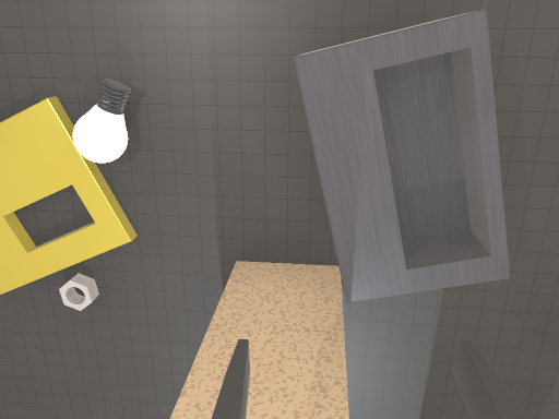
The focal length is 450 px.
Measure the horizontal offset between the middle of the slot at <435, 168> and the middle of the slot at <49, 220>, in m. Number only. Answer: 0.211
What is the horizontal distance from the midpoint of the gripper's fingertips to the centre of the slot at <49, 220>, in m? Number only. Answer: 0.173
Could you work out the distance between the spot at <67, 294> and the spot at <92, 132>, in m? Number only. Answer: 0.116
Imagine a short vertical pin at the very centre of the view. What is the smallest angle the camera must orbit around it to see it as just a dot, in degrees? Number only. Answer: 21
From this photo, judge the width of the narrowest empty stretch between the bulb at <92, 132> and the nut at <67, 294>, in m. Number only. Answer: 0.084
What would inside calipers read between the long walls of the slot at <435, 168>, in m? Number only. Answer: 0.033
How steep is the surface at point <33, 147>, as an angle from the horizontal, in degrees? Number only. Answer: 0
